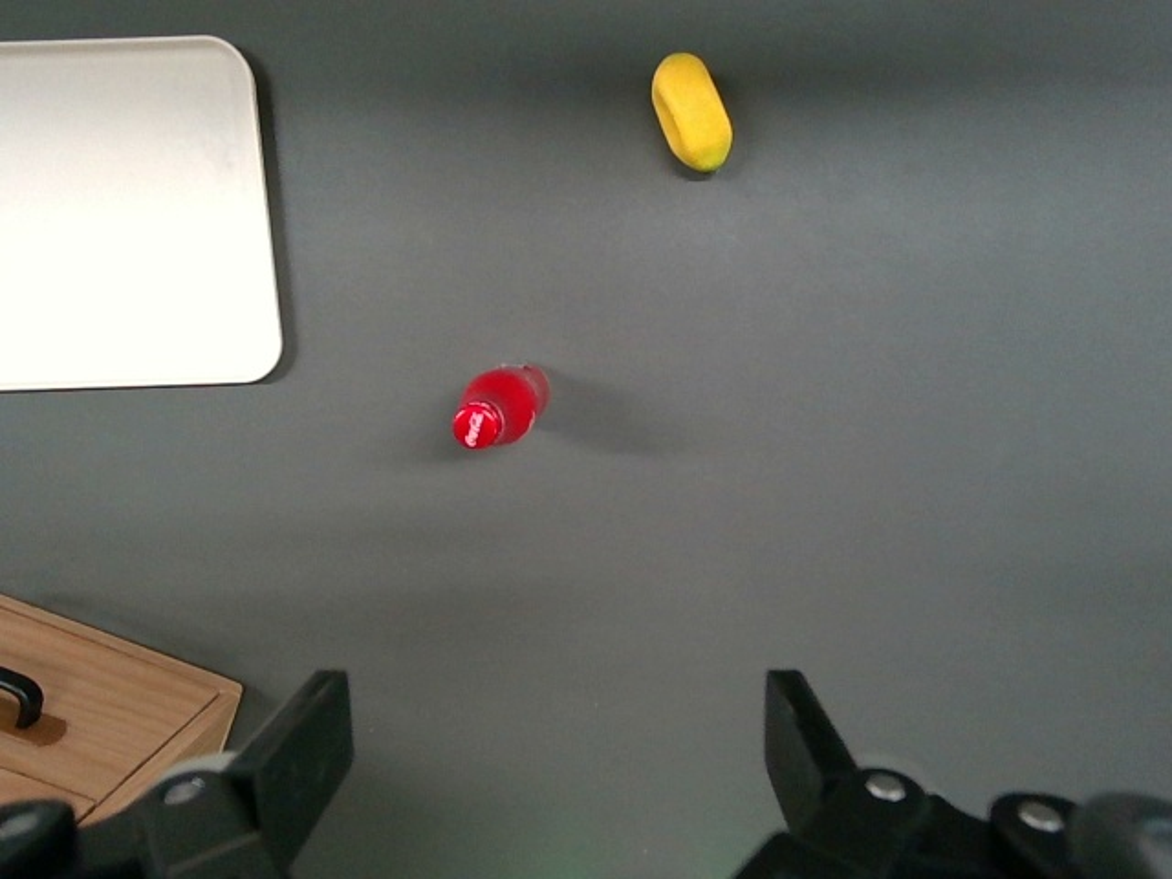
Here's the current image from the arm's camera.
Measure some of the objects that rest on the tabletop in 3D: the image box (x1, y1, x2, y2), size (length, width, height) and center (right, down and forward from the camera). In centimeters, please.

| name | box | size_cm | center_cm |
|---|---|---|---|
| red bottle | [452, 364, 549, 450] | [5.0, 4.1, 17.0] | [-5.6, -3.0, 52.0] |

